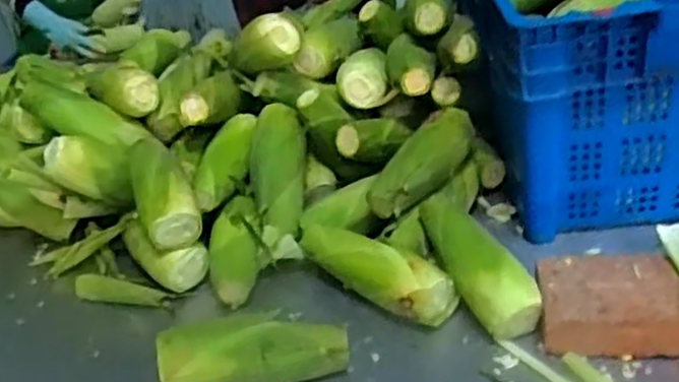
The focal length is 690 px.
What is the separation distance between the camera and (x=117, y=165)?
883 millimetres

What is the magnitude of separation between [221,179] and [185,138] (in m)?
0.09

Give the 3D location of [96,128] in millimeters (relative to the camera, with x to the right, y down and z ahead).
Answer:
(-323, -83, 913)

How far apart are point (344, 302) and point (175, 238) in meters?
0.23

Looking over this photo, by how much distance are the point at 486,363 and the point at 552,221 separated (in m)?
0.24

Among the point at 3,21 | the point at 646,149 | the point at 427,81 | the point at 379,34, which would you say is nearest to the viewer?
the point at 646,149

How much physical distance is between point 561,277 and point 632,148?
0.638 ft

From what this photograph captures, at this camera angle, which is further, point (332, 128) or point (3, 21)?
point (3, 21)

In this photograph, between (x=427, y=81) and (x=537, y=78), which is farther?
(x=427, y=81)

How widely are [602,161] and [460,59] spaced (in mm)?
216

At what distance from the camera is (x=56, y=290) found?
85.4cm

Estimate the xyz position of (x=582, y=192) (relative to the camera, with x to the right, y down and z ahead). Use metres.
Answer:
(0.300, 0.002, 0.850)

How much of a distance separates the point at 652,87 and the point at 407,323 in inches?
14.82

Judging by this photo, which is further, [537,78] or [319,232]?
[319,232]

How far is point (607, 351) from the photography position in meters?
0.70

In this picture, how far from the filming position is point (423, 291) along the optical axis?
75.7 centimetres

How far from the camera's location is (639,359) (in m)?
0.69

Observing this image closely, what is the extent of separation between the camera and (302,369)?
2.333 feet

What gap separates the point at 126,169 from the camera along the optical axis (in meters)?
0.89

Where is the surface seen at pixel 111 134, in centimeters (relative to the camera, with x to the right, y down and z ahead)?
(-30.3, -7.5, 91.6)

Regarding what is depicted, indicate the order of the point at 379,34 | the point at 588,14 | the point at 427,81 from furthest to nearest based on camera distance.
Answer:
the point at 379,34
the point at 427,81
the point at 588,14

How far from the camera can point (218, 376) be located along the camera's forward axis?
689 millimetres

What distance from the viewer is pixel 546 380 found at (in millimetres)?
699
